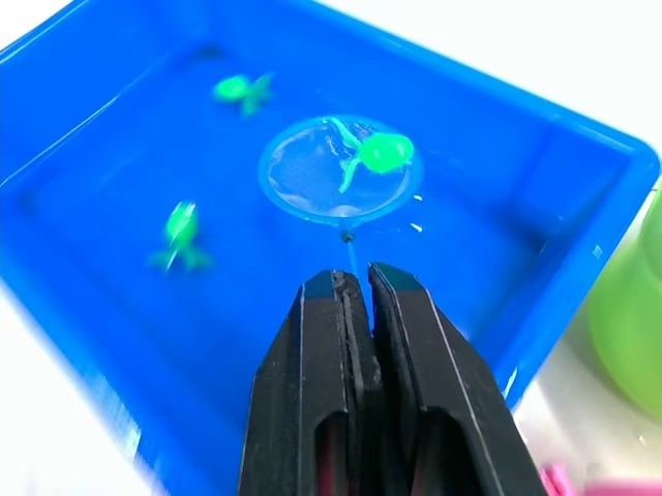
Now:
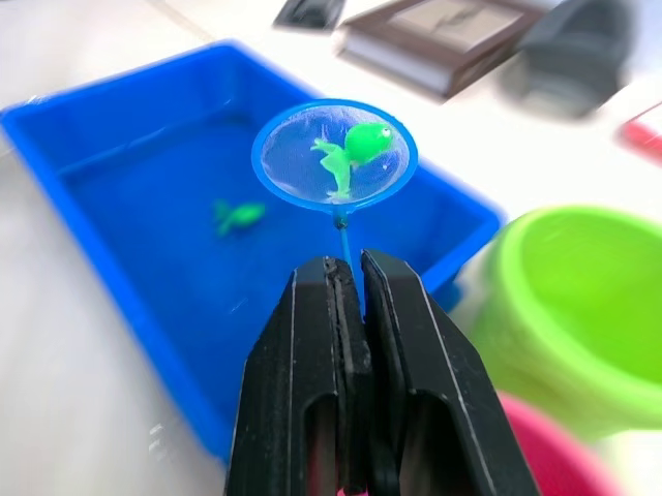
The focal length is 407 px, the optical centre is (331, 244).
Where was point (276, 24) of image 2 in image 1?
out of view
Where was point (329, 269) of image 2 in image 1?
on the gripper
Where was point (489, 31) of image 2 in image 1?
out of view
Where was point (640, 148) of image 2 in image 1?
out of view
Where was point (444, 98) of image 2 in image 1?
out of view
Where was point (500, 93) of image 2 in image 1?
out of view
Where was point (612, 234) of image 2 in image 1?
out of view
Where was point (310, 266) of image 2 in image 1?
on the gripper
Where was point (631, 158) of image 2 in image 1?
out of view
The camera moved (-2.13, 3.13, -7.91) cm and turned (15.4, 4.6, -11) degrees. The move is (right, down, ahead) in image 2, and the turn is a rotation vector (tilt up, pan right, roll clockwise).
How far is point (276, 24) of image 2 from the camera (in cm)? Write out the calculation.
Same point in image 1: out of view, so can't triangulate
Depth ≈ 57.2 cm
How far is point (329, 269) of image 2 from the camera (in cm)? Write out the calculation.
Same point in image 1: it moves with the camera, so can't triangulate
Depth ≈ 8.0 cm
